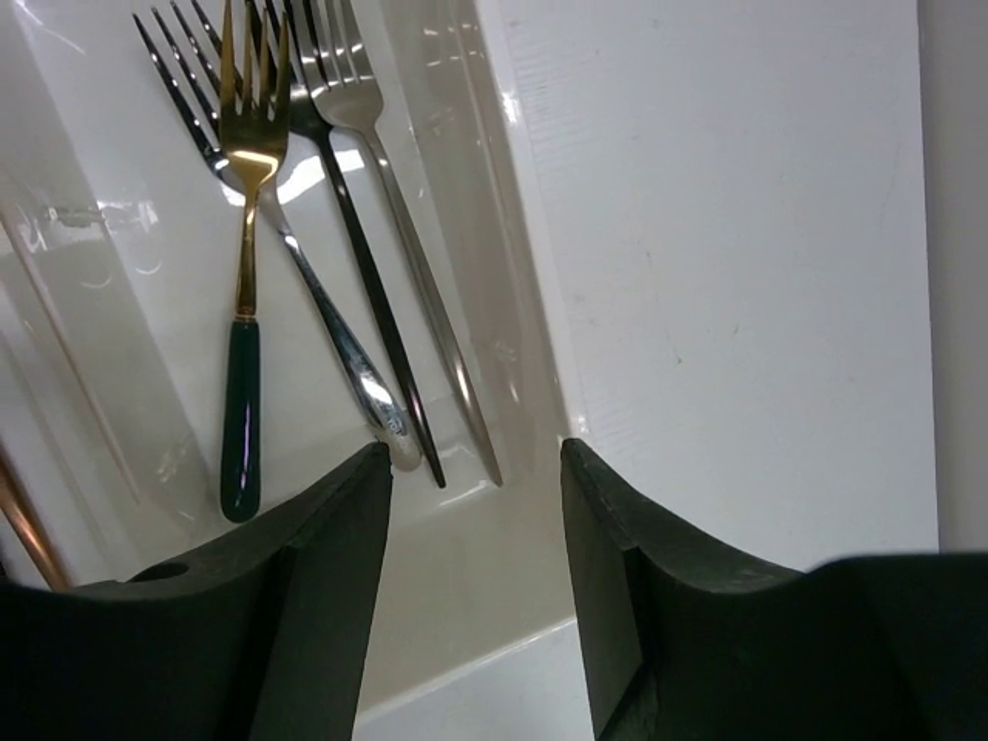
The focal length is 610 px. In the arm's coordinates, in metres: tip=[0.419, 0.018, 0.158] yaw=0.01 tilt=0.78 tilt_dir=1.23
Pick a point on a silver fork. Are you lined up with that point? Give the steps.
Silver fork: pixel (386, 417)
Where the gripper would land if lowered straight down: (398, 381)
Offset right in the picture ~ -0.005 m
Offset up in the picture ~ -0.016 m
Picture right, in the arm's axes = (cos(yaw), sin(yaw)) = (cos(0.01), sin(0.01)) = (1.000, 0.010)
Picture up, in the arm's axes = (-sin(yaw), cos(yaw)) = (-0.010, 1.000)
Move = offset right * picture right + offset up * picture up = -0.005 * (1.000, 0.010) + (-0.016) * (-0.010, 1.000) = (-0.005, -0.016) m
Goal = tip + move = (0.419, 0.018) + (-0.005, -0.016) = (0.414, 0.002) m
Distance to move = sqrt((-0.005)**2 + (-0.016)**2) = 0.017 m
Lined up (within 0.02 m)? 0.017 < 0.02, so yes
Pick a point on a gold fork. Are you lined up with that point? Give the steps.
Gold fork: pixel (252, 122)
Where the gripper would land if lowered straight down: (398, 381)
Offset right in the picture ~ -0.051 m
Offset up in the picture ~ 0.101 m
Picture right, in the arm's axes = (cos(yaw), sin(yaw)) = (cos(0.01), sin(0.01)) = (1.000, 0.010)
Picture up, in the arm's axes = (-sin(yaw), cos(yaw)) = (-0.010, 1.000)
Move = offset right * picture right + offset up * picture up = -0.051 * (1.000, 0.010) + 0.101 * (-0.010, 1.000) = (-0.052, 0.100) m
Goal = tip + move = (0.419, 0.018) + (-0.052, 0.100) = (0.367, 0.118) m
Distance to move = sqrt((-0.052)**2 + 0.100**2) = 0.113 m
Lined up (within 0.02 m)? 0.113 >= 0.02, so no
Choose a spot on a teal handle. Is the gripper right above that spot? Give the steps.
Teal handle: pixel (241, 417)
Where the gripper would land if lowered straight down: (398, 381)
Offset right in the picture ~ -0.062 m
Offset up in the picture ~ -0.009 m
Picture right, in the arm's axes = (cos(yaw), sin(yaw)) = (cos(0.01), sin(0.01)) = (1.000, 0.010)
Picture up, in the arm's axes = (-sin(yaw), cos(yaw)) = (-0.010, 1.000)
Move = offset right * picture right + offset up * picture up = -0.062 * (1.000, 0.010) + (-0.009) * (-0.010, 1.000) = (-0.062, -0.010) m
Goal = tip + move = (0.419, 0.018) + (-0.062, -0.010) = (0.357, 0.008) m
Distance to move = sqrt((-0.062)**2 + (-0.010)**2) = 0.063 m
Lined up (within 0.02 m)? 0.063 >= 0.02, so no
